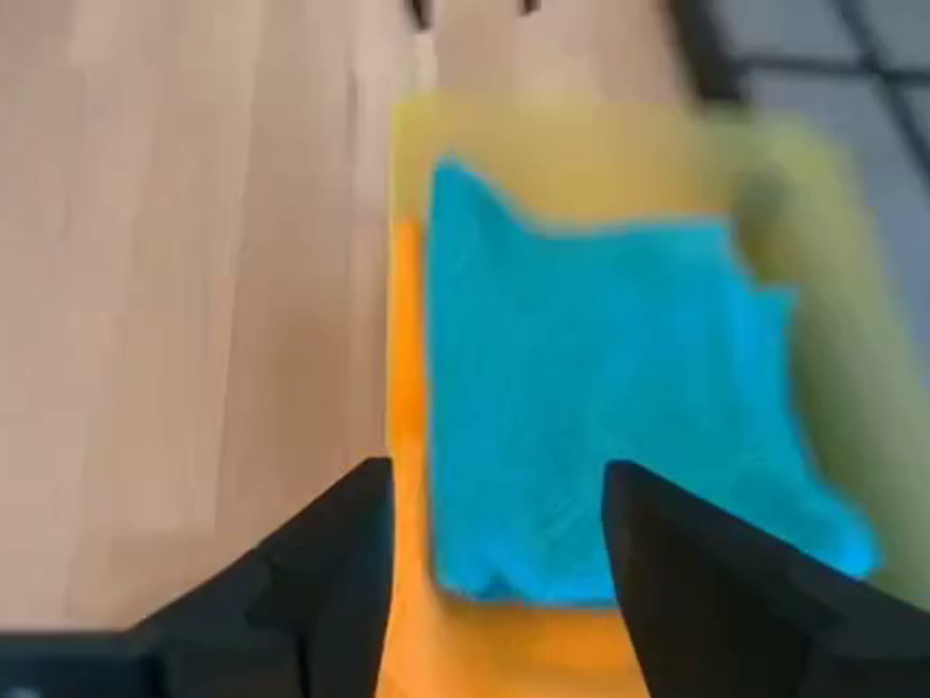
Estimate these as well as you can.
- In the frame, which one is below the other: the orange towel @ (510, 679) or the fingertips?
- the orange towel @ (510, 679)
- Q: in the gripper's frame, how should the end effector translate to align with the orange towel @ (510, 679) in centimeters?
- right by 1.1 cm, then down by 7.7 cm
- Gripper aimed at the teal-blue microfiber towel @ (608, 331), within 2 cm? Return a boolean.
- false
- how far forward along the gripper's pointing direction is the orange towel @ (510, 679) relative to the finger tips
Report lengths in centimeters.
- ~4.4 cm
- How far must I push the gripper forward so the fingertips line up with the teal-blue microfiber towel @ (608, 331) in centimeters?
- ~14.4 cm
